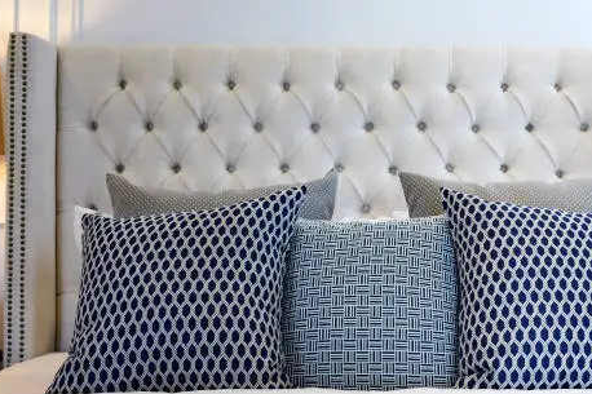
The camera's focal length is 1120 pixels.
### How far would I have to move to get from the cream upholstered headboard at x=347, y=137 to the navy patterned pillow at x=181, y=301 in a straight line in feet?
About 2.9ft

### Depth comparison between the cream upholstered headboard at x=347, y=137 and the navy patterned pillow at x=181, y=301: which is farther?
The cream upholstered headboard

